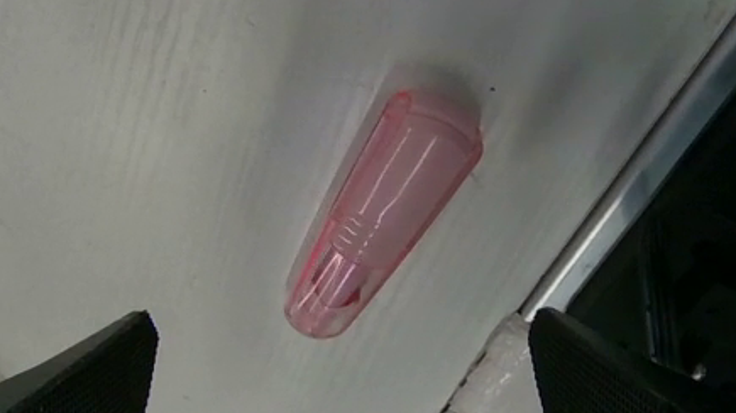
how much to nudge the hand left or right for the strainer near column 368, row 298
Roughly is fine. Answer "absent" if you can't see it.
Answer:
absent
Is there a metal strip in view? Yes or no?
Answer:
Yes
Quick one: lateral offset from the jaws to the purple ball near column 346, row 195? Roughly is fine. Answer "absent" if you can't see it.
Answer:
absent
I need the distance from the fingertips to the translucent pink cap. Roughly is fine. Answer "absent" if you can't see it.
Answer:
Approximately 4 centimeters
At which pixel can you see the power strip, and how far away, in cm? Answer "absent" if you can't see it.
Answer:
absent
